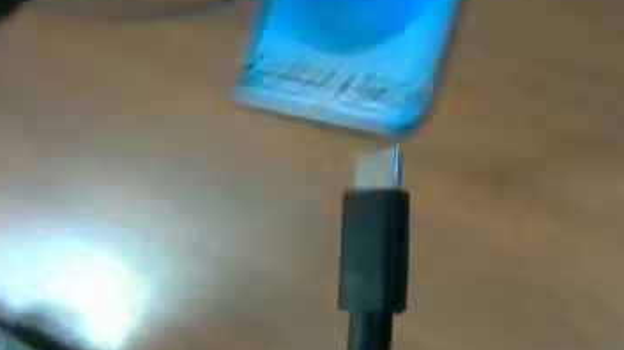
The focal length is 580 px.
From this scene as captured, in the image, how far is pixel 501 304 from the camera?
0.377 metres

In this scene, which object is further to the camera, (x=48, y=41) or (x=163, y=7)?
(x=48, y=41)

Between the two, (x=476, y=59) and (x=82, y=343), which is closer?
(x=476, y=59)

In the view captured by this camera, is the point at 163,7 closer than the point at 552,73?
No

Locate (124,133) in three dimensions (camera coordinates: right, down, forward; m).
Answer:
(-0.163, -0.036, 0.527)

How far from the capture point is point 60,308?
52.9 cm

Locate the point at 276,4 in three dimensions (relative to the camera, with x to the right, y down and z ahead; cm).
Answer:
(-1.3, -6.5, 22.5)

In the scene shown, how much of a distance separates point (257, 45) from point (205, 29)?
298 mm

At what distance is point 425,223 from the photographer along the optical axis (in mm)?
406

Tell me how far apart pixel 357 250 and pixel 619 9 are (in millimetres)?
363

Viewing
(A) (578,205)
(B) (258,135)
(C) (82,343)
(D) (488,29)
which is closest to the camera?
(A) (578,205)

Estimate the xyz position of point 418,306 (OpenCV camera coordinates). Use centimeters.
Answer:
(7.6, 9.4, 40.0)

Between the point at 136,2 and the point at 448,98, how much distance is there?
0.991ft

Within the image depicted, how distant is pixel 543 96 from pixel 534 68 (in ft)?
0.070

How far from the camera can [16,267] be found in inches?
21.92

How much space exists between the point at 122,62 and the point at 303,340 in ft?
0.974

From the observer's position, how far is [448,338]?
38.8cm

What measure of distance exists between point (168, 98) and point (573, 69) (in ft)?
1.078

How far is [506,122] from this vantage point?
39.3cm

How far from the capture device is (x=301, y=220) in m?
0.446

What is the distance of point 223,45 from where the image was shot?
0.498m

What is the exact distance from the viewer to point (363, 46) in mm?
213

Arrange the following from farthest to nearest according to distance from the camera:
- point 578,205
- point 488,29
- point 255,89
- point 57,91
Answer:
point 57,91, point 488,29, point 578,205, point 255,89
